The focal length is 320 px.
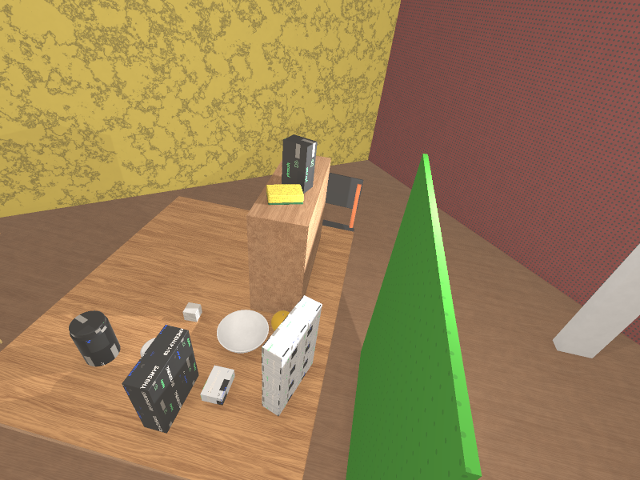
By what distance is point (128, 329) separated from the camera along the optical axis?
3.317 ft

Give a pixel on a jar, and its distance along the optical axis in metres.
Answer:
[94,338], 0.840 metres

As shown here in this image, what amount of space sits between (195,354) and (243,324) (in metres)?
0.165

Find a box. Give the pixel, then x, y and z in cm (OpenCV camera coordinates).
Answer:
[218,385], at (-27.3, 38.9, 86.5)

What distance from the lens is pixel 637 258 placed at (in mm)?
1796

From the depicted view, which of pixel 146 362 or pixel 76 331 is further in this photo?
pixel 76 331

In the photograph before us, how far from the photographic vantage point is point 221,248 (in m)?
1.358

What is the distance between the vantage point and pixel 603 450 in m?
1.776

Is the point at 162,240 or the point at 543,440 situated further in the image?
the point at 543,440

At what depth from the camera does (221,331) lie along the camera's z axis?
1003 mm

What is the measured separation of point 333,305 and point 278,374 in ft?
1.542

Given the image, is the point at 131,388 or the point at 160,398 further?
the point at 160,398

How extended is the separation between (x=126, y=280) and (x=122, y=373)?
379 millimetres

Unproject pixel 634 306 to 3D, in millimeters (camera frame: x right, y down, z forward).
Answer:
(1889, 402, 1942)

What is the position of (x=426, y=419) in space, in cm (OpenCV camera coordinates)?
(19.8, 33.3, 59.9)

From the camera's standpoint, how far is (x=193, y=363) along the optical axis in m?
0.861

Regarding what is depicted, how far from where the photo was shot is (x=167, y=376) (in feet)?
2.413

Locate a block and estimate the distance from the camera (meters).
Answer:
(192, 312), 1.036 meters

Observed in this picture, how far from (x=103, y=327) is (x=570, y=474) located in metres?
2.256

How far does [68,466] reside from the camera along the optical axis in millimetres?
1474
